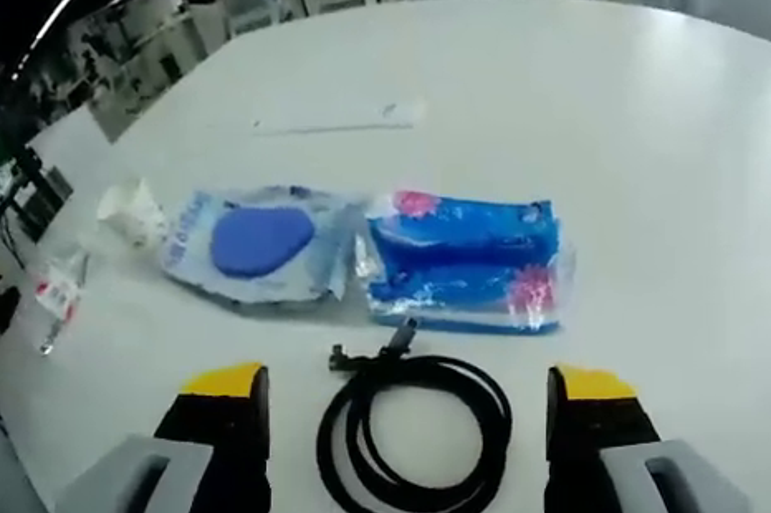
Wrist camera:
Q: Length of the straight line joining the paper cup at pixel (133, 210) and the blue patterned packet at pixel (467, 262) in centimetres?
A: 29.9
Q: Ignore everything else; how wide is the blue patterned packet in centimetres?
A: 13.0
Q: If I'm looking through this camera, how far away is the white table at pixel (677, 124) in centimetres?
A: 30.5
